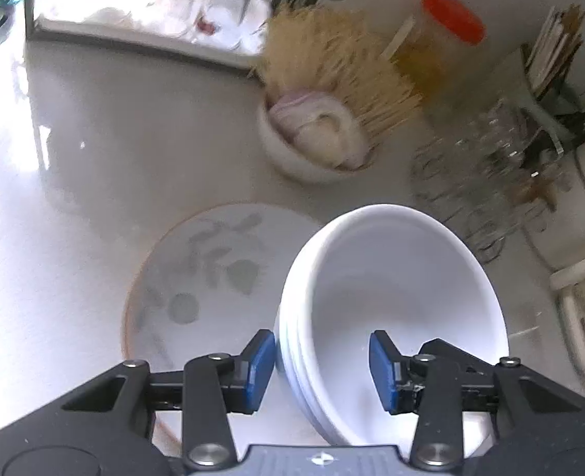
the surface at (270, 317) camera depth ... 296 mm
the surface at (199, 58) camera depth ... 375 mm
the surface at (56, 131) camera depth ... 290 mm
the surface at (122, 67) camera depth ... 347 mm
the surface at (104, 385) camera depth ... 85 mm
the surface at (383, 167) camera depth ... 437 mm
